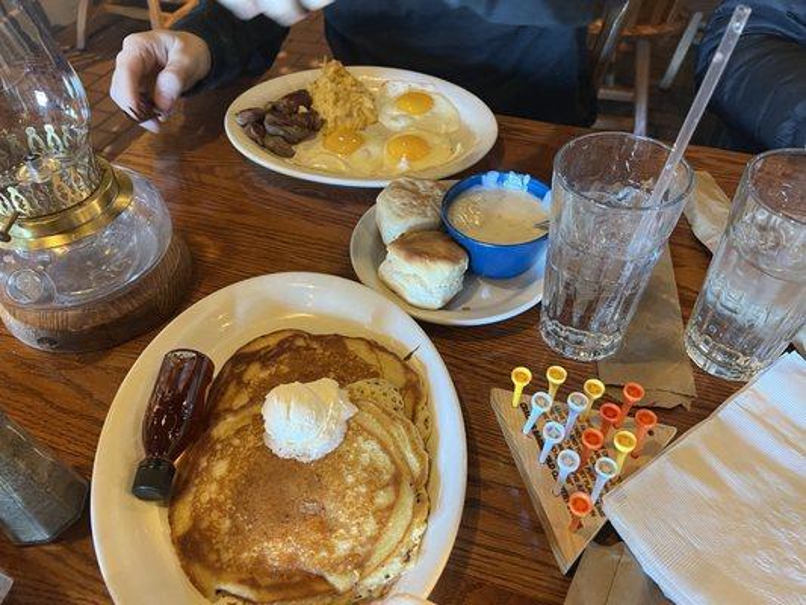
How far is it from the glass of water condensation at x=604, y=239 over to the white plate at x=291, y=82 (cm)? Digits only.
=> 41.0
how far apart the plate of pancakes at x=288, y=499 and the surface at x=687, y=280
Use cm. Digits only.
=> 35.2
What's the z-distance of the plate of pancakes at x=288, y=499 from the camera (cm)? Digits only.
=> 54.4
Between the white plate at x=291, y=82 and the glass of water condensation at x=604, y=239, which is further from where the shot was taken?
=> white plate
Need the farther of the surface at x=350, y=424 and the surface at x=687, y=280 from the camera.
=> surface at x=687, y=280
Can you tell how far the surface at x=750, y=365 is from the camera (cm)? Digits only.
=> 63.6
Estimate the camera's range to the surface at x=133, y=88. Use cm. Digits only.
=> 79.1
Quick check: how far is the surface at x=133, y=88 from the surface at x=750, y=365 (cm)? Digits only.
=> 54.4
